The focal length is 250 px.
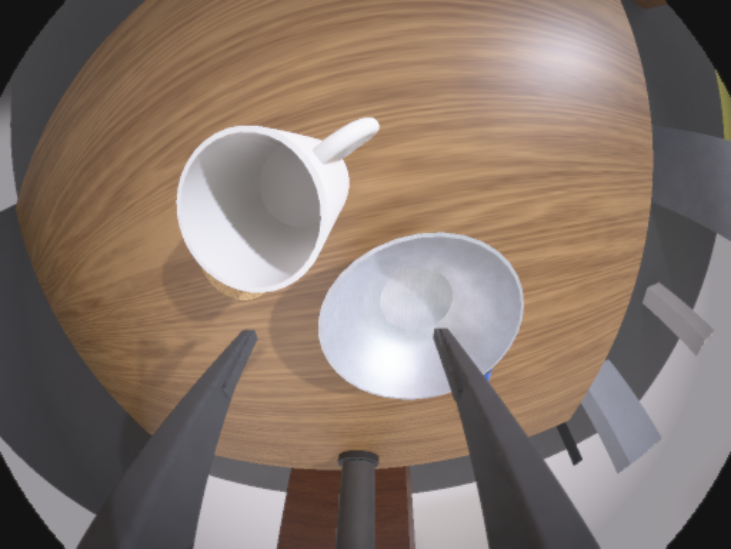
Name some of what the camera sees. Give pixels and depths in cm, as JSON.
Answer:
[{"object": "mug", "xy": [264, 202], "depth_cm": 21.2}, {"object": "bowl", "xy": [409, 308], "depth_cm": 26.1}]

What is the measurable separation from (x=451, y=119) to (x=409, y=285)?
16.2cm

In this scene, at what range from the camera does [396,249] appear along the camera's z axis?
0.683 ft

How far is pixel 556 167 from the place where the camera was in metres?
0.19

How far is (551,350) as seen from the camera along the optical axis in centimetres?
30.2

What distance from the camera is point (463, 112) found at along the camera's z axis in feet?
0.57

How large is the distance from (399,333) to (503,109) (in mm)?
255

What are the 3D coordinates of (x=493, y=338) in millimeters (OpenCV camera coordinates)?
(131, 65, 231)

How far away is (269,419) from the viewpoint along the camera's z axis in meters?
0.39

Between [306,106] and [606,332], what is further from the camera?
[606,332]

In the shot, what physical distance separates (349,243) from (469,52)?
21.5 cm

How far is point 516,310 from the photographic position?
0.656 ft

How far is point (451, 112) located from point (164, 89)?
0.29m

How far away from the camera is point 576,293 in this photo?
255 millimetres

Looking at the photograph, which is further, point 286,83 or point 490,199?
point 490,199

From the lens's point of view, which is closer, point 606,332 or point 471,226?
point 471,226

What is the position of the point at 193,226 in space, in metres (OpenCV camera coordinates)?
(-0.098, -0.027, 0.119)

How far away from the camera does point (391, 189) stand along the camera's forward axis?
0.690 feet
